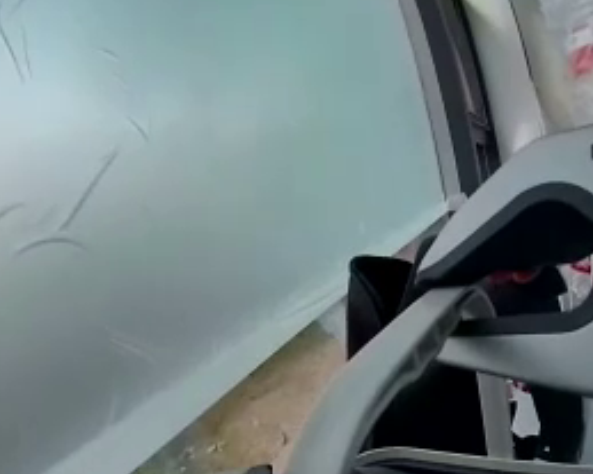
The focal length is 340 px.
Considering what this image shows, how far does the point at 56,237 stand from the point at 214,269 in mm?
154

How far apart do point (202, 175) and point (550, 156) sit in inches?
12.01

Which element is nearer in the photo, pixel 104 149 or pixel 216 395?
pixel 104 149

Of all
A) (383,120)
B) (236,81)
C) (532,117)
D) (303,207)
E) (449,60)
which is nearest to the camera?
(236,81)

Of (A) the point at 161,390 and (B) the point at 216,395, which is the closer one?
(A) the point at 161,390

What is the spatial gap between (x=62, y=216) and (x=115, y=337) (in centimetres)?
10.5

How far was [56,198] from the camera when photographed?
0.777 ft

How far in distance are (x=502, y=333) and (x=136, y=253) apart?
10.79 inches

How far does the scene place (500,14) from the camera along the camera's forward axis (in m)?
1.617

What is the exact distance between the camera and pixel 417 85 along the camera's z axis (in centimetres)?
101.8

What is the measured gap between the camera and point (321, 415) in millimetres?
91

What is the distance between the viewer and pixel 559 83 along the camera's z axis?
1.526 metres

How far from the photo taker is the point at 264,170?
43.1 cm

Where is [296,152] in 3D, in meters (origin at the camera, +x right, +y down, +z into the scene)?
(0.000, -0.119, 0.488)

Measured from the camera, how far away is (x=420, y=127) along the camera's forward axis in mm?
978

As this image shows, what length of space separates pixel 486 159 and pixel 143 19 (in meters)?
1.842

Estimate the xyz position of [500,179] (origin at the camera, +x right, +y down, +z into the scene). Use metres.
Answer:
(0.087, -0.027, 0.140)

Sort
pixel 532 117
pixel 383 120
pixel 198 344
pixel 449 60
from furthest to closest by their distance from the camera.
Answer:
pixel 532 117 > pixel 449 60 > pixel 383 120 > pixel 198 344

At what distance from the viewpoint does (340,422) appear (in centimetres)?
8.9

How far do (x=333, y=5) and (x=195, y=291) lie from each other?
2.075 ft

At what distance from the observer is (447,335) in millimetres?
138

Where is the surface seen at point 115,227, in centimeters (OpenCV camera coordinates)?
(-15.0, -1.1, 27.3)

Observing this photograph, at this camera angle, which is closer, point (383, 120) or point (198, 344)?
point (198, 344)
